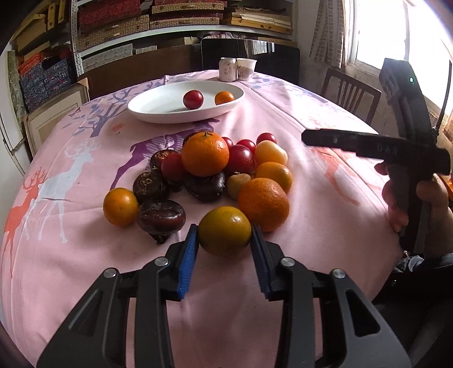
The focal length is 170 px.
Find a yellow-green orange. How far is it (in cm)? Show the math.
Position in the image: (224, 231)
Opposite edges: (202, 247), (245, 216)
Size in the image = sqrt((245 - 202)^2 + (247 - 216)^2) = 53 px
Actual size: about 3.5 cm
Depth = focal length * actual size / size in the image = 170 * 3.5 / 53 = 11.2 cm
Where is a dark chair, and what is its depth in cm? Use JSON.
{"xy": [351, 93], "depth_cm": 67.4}
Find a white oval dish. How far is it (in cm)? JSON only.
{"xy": [158, 104], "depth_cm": 36.1}
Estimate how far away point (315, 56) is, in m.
1.105
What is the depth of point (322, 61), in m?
1.056
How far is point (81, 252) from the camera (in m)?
0.124
